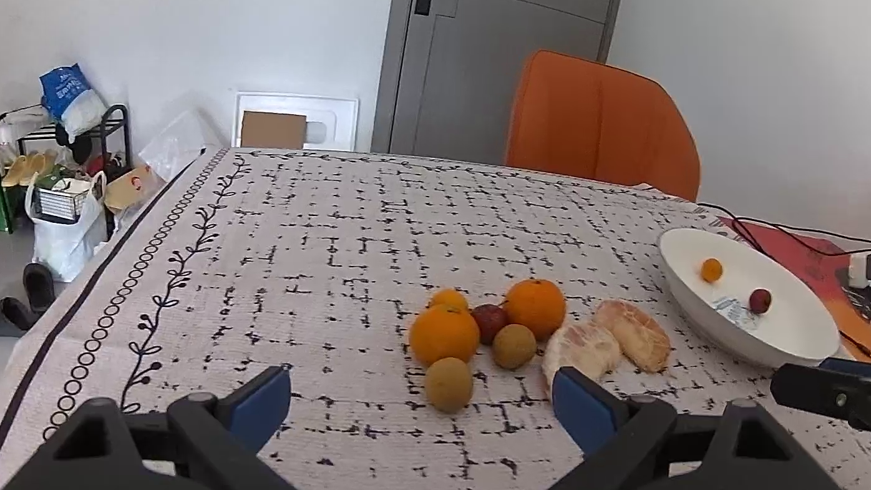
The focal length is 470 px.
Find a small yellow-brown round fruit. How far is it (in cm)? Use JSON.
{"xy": [447, 379], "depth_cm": 23.1}
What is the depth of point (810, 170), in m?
0.80
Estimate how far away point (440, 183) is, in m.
0.50
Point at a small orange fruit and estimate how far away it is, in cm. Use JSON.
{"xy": [534, 303], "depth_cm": 28.6}
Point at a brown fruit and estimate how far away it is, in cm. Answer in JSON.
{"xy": [492, 318], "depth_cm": 28.2}
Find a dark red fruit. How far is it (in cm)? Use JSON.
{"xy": [759, 300], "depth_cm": 35.7}
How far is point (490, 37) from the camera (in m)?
1.60
